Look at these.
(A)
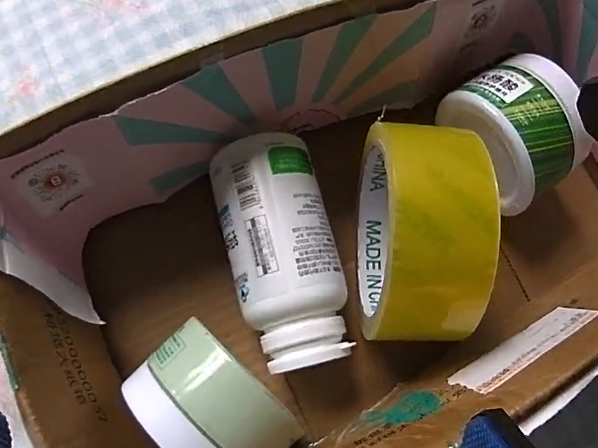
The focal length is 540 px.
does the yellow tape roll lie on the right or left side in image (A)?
right

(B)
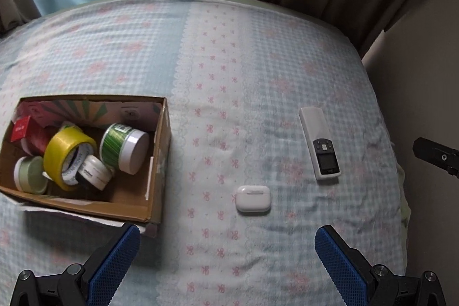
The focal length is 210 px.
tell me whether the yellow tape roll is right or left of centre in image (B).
left

